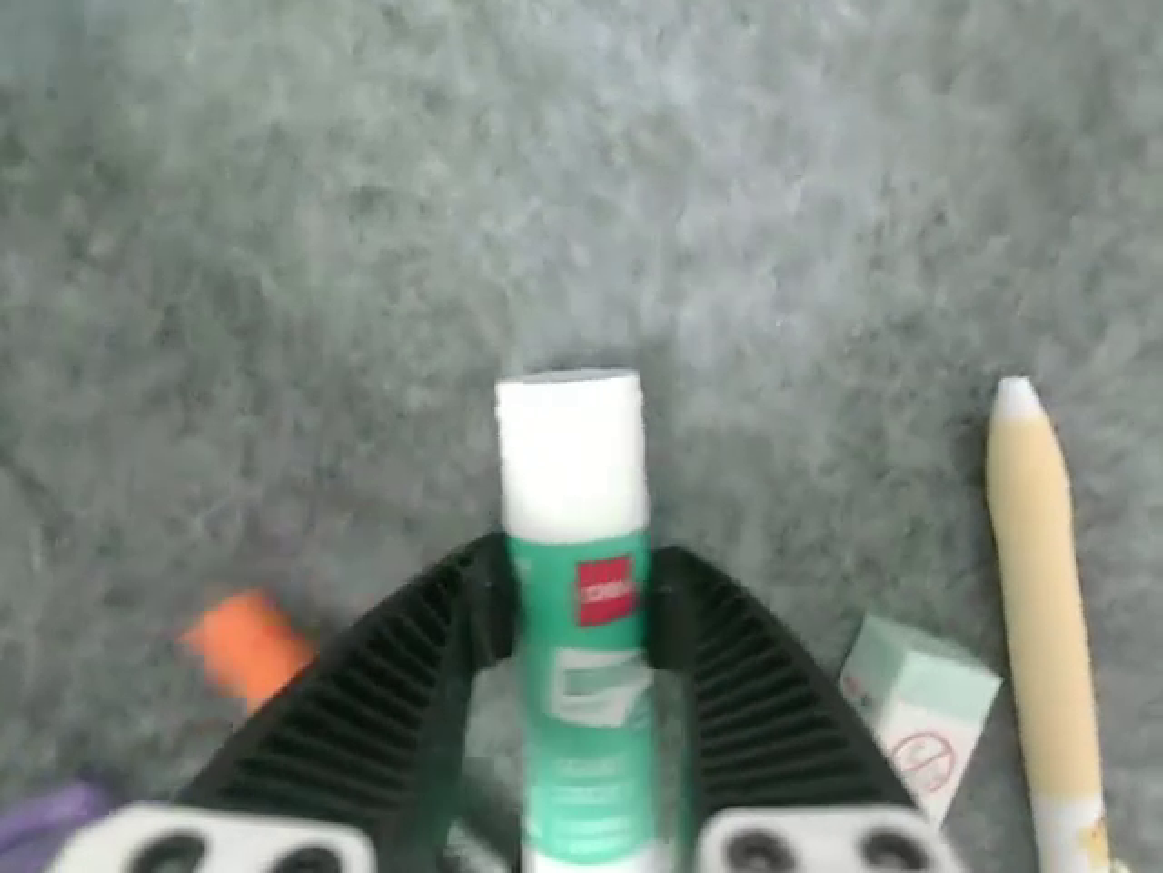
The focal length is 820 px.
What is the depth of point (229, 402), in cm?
11.8
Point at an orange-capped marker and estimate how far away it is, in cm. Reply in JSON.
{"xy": [248, 641], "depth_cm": 12.1}
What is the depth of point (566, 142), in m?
0.115
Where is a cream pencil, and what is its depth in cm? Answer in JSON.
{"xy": [1033, 546], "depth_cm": 12.2}
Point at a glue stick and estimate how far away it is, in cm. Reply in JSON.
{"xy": [571, 455], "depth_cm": 10.6}
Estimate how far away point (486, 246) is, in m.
0.116
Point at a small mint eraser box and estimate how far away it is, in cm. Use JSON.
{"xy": [924, 701], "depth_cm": 11.7}
